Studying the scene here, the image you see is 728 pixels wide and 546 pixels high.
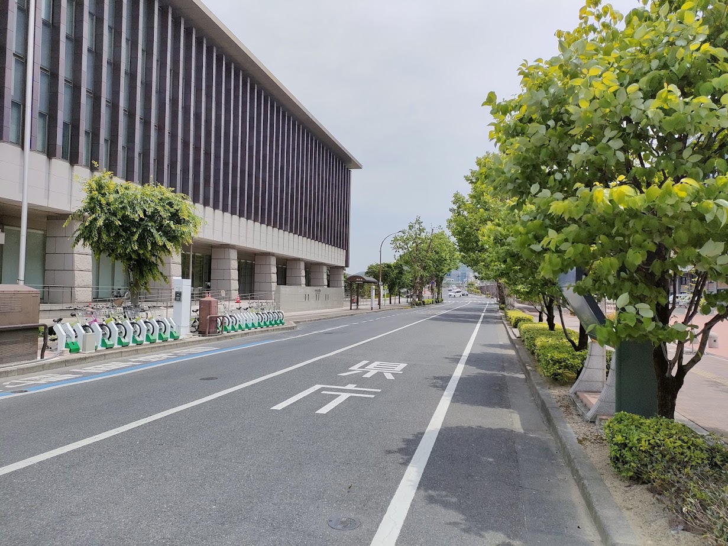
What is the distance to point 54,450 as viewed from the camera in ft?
16.5

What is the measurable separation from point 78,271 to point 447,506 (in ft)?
71.8

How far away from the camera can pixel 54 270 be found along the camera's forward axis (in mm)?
21234

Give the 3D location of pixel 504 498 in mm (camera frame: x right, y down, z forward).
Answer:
(1216, 1961, 4199)

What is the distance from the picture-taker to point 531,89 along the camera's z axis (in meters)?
4.36

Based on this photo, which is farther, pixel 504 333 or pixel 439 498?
pixel 504 333

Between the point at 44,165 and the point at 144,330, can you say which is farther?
the point at 44,165

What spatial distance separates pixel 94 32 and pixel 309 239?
28071 millimetres

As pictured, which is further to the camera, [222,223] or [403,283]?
[403,283]

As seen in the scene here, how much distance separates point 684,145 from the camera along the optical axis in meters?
4.08

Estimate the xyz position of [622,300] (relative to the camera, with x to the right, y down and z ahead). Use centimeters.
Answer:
(188, 20, 352)

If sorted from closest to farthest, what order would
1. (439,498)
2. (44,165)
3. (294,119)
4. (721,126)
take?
(721,126) → (439,498) → (44,165) → (294,119)

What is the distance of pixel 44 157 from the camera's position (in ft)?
66.2

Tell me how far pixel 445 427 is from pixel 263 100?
3732 cm

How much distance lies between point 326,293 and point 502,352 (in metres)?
31.3

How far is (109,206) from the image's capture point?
1568 cm

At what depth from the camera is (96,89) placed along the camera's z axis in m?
22.9

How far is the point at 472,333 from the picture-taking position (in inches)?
853

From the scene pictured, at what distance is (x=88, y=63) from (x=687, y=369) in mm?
26512

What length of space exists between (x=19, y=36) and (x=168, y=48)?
9338mm

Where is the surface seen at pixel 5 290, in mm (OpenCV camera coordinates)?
(-7430, 367, 10016)

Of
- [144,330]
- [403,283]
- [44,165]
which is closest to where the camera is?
[144,330]

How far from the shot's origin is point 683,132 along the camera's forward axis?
3.75 metres
